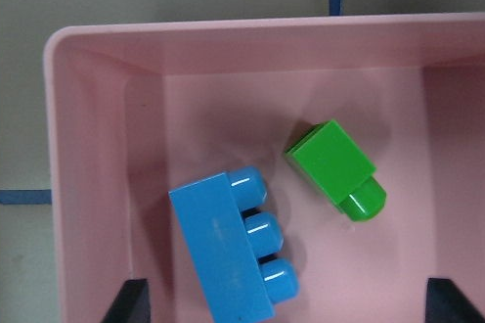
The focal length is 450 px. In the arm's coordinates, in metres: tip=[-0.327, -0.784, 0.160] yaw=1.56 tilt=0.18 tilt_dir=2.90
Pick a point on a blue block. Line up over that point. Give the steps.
Blue block: pixel (235, 253)
Spot straight below the gripper: (269, 226)
Gap right in the image ≈ -0.022 m
Gap up in the image ≈ -0.015 m
Image right, in the arm's axes = (cos(yaw), sin(yaw)) = (cos(1.56), sin(1.56)) = (0.011, 1.000)
Image up, in the arm's axes = (-sin(yaw), cos(yaw)) = (-1.000, 0.011)
Move = gap right × image right + gap up × image up = -0.022 × (0.011, 1.000) + (-0.015) × (-1.000, 0.011) = (0.015, -0.022) m
New position = tip + move = (-0.327, -0.784) + (0.015, -0.022) = (-0.312, -0.806) m
Length of the move = √(0.015² + (-0.022)²) = 0.027 m
Lined up to begin with (within 0.02 m)? 0.027 ≥ 0.02, so no
